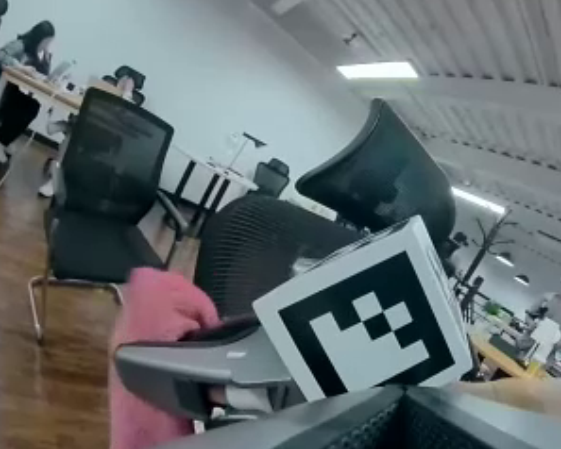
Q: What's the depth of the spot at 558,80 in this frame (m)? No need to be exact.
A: approximately 1.5 m
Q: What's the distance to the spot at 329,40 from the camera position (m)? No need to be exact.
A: approximately 3.4 m
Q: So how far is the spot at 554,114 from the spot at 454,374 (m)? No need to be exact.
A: approximately 2.7 m
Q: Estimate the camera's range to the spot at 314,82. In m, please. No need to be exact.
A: approximately 3.8 m
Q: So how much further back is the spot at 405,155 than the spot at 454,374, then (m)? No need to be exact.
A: approximately 0.3 m
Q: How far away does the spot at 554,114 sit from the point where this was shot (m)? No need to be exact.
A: approximately 1.5 m
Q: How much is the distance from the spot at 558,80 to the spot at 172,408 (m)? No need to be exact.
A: approximately 2.9 m
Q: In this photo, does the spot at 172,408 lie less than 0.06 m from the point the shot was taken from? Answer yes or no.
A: no
